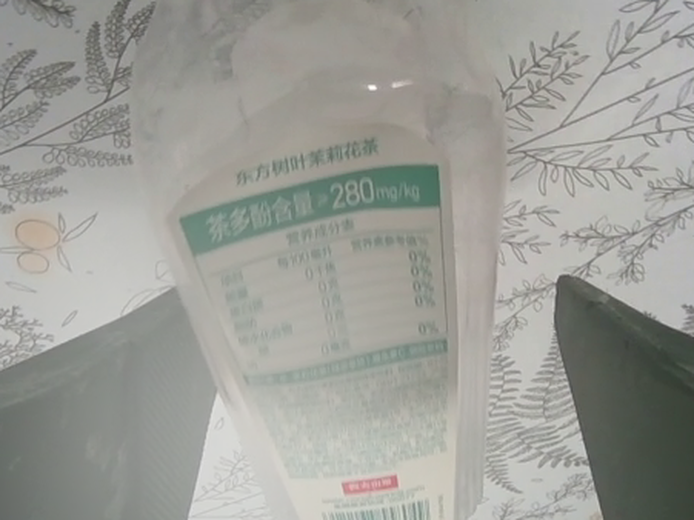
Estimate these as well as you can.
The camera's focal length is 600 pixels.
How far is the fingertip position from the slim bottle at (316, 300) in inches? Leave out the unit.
2.0
